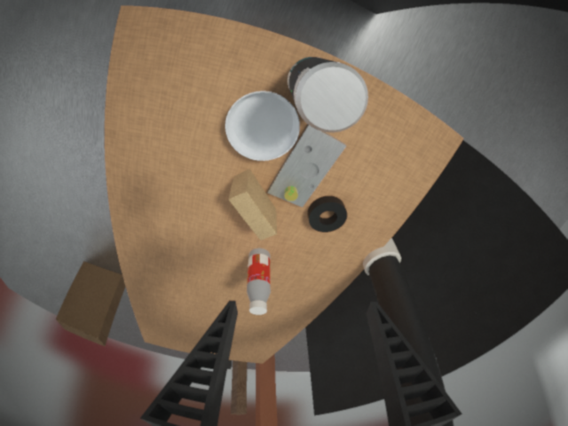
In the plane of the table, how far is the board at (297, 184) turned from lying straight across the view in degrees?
62°
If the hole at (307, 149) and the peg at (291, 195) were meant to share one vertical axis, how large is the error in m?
0.08 metres
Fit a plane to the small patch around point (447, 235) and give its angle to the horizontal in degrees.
90°
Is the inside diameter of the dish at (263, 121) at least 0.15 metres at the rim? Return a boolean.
False
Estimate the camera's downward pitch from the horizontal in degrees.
51°
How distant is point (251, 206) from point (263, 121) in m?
0.12 metres
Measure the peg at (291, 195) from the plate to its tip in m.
0.01 metres
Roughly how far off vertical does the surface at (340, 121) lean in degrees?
90°
